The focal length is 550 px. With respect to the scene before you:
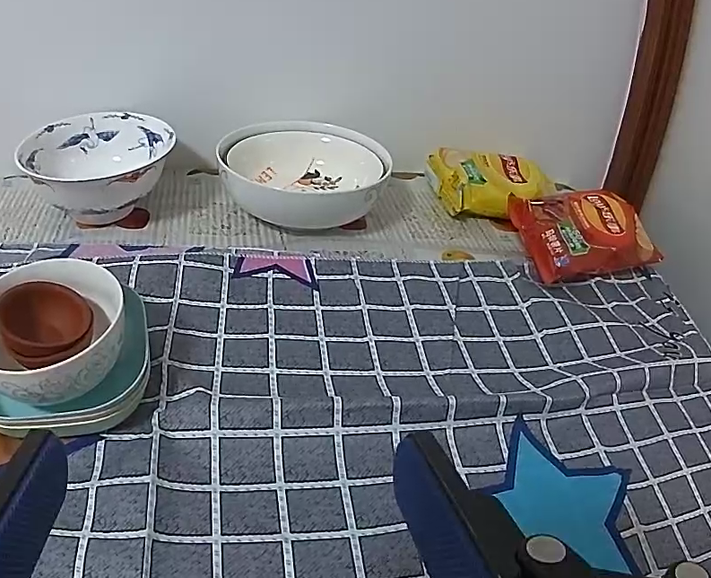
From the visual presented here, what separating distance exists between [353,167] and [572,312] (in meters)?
0.306

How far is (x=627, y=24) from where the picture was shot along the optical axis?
69.6 centimetres

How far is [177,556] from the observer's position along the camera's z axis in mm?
289

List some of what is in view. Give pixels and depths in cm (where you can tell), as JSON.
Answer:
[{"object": "small brown bowl", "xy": [45, 320], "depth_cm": 36.3}, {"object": "white bowl marked LEMON", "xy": [305, 175], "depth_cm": 67.0}, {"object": "blue-patterned bowl", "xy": [97, 166]}]

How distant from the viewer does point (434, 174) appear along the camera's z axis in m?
0.699

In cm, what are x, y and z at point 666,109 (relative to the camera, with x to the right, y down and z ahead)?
(49.3, -26.5, 72.1)

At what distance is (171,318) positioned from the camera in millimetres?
450

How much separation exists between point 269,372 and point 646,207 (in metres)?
0.700

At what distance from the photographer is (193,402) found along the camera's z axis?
1.207 ft

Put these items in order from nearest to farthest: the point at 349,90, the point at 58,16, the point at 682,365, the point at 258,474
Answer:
1. the point at 258,474
2. the point at 682,365
3. the point at 58,16
4. the point at 349,90

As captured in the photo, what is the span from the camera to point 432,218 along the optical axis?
66.0 centimetres

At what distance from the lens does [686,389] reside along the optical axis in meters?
0.481

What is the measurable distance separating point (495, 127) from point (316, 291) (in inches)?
16.26

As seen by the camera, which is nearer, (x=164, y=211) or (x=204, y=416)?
(x=204, y=416)

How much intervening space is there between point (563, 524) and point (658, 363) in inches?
8.22

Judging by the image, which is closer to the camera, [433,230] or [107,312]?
[107,312]

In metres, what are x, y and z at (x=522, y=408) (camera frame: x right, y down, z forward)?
(0.134, 0.092, 0.415)

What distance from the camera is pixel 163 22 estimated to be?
0.568 meters
